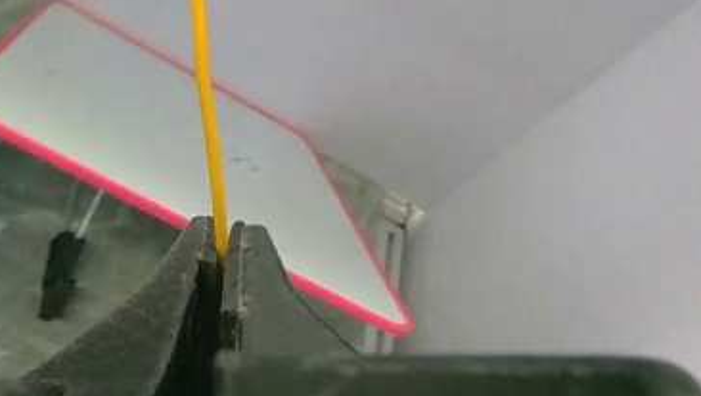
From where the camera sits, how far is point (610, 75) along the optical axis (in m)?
0.765

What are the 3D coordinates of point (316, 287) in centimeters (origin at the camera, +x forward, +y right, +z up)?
(49.2, -2.1, -5.2)

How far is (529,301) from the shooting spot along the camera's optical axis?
71.4cm

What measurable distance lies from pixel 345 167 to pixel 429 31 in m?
0.198

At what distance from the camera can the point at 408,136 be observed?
34.03 inches

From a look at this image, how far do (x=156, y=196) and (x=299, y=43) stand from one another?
1.201 feet

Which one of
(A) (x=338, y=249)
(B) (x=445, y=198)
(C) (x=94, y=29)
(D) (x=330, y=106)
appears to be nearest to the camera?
(A) (x=338, y=249)

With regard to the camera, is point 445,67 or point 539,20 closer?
point 539,20

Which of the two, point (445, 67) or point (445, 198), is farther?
point (445, 198)

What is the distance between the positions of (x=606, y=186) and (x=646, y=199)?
52mm

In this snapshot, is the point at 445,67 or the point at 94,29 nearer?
the point at 94,29

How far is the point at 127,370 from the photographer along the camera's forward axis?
0.077 metres

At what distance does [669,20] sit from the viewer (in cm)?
72.7

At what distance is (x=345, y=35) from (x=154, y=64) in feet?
0.603

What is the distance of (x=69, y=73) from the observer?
568 mm

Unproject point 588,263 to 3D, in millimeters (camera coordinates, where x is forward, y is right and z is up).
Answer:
(675, 183, -49)

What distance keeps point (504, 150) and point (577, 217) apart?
0.532 ft

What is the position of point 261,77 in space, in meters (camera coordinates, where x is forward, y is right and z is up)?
(0.827, -0.091, 0.122)

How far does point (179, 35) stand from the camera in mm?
798

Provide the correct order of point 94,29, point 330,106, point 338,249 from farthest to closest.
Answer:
point 330,106 > point 94,29 > point 338,249

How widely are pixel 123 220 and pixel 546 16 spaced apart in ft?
1.342

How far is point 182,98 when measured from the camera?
71.0 centimetres

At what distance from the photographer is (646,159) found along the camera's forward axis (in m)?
0.672
